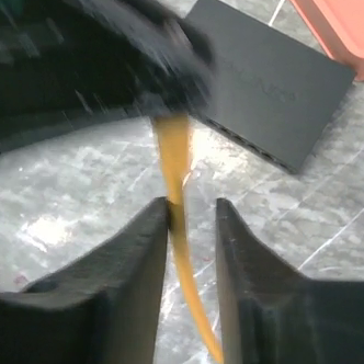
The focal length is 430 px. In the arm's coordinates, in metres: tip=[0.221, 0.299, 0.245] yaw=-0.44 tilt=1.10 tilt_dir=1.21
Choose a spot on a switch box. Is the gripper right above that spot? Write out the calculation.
Switch box: at (269, 105)
Spot straight below the gripper: (190, 210)
Error right in the image: about 0.024 m
Error up in the image: about 0.108 m
Image right, in the arm's axes = (cos(yaw), sin(yaw)) = (cos(-0.44), sin(-0.44)) = (0.905, -0.426)
Image up, in the arm's axes = (-sin(yaw), cos(yaw)) = (0.426, 0.905)
Move = error right * image right + error up * image up = 0.024 * (0.905, -0.426) + 0.108 * (0.426, 0.905) = (0.068, 0.088) m
New position = tip + move = (0.221, 0.299) + (0.068, 0.088) = (0.289, 0.387) m
Length of the move = sqrt(0.068^2 + 0.088^2) = 0.111 m
Lined up (within 0.02 m)? 0.111 >= 0.02, so no
